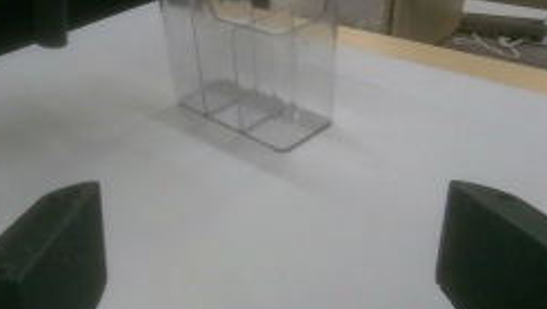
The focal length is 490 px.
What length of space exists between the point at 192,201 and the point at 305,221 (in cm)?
7.4

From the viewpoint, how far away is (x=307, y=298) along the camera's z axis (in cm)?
23.8

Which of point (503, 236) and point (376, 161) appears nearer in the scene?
point (503, 236)

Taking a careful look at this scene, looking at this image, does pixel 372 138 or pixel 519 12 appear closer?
pixel 372 138

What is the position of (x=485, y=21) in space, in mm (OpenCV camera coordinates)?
(934, -589, 2264)

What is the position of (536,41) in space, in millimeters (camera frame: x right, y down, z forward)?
(1118, -481, 2194)

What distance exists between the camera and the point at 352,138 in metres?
0.356

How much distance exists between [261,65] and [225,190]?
0.276 feet

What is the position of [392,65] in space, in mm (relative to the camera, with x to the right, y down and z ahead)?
(107, -80, 456)

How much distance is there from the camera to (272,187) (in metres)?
0.314

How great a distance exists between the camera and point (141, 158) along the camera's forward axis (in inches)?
13.66

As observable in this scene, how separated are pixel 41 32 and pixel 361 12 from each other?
2.063 meters

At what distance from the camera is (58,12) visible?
34.3 cm

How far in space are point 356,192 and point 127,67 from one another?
0.291m

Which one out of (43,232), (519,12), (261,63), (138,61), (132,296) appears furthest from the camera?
(519,12)

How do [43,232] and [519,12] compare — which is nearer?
[43,232]

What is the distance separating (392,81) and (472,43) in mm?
1952

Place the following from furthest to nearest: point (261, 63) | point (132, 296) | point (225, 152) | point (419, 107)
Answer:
1. point (419, 107)
2. point (225, 152)
3. point (261, 63)
4. point (132, 296)

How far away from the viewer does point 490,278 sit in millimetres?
88

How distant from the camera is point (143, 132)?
377 millimetres

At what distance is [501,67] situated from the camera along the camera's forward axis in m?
0.489

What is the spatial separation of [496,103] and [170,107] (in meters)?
0.260

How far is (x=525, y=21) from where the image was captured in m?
2.243
